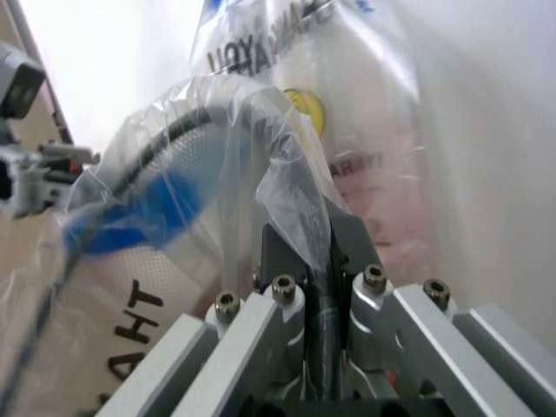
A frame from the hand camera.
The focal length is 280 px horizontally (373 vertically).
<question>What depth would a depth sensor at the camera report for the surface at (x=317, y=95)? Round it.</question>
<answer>34 cm.</answer>
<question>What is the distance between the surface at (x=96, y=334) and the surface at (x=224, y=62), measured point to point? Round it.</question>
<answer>33 cm.</answer>
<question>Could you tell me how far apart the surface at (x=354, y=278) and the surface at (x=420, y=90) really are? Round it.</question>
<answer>32 cm.</answer>
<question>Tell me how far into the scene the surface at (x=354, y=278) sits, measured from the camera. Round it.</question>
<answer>10 cm.</answer>
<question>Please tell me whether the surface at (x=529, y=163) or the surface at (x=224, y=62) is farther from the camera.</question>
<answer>The surface at (x=224, y=62).</answer>
